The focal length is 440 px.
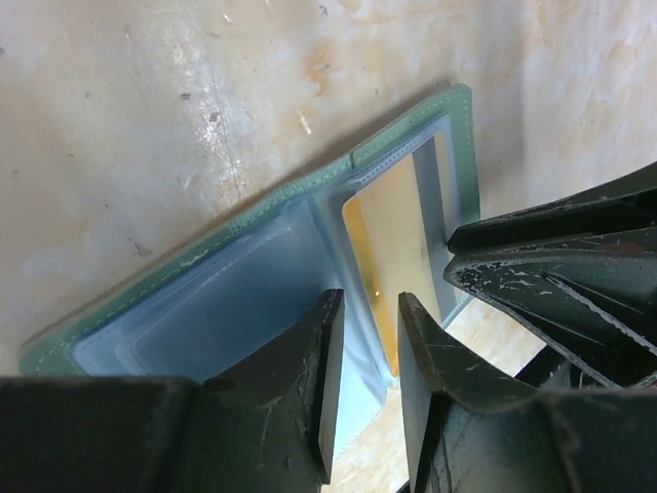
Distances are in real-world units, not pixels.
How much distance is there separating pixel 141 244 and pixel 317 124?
61 millimetres

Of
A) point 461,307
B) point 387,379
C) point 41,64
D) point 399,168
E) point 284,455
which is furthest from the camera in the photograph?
point 461,307

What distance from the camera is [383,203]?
0.527ft

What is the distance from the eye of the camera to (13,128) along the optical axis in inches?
3.79

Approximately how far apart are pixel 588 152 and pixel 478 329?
0.410 feet

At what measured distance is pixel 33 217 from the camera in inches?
4.04

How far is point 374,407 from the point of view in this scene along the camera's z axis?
190mm

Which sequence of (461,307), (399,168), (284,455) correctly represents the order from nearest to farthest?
1. (284,455)
2. (399,168)
3. (461,307)

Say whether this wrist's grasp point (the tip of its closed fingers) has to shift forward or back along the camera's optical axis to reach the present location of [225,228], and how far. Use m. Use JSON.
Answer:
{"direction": "back", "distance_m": 0.019}

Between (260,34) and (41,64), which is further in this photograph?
(260,34)

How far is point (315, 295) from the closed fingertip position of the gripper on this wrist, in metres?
0.018

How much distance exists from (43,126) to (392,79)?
0.333ft

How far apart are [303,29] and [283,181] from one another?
4.3 cm

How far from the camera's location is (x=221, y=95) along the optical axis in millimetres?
118

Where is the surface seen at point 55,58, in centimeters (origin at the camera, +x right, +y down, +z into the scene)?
(-5.6, -3.9, 9.7)

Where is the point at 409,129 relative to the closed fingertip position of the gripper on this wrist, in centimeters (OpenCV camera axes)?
(1.6, -6.2, 1.0)

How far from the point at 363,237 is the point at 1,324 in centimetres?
10.4

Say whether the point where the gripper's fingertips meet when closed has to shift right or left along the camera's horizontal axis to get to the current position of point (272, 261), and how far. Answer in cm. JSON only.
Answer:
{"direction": "left", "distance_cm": 3.0}

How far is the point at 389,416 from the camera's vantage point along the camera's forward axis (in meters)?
0.205

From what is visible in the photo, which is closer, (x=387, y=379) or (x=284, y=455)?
(x=284, y=455)

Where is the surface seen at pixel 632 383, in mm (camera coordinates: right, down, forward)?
(111, 50, 151)

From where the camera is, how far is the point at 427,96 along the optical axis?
0.528 ft

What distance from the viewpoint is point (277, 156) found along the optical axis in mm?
133

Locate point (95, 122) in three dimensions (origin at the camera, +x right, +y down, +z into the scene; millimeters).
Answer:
(-52, -28, 104)

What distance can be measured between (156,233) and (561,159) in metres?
0.211

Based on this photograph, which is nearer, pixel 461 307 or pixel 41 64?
pixel 41 64

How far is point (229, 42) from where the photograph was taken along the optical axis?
0.116 meters
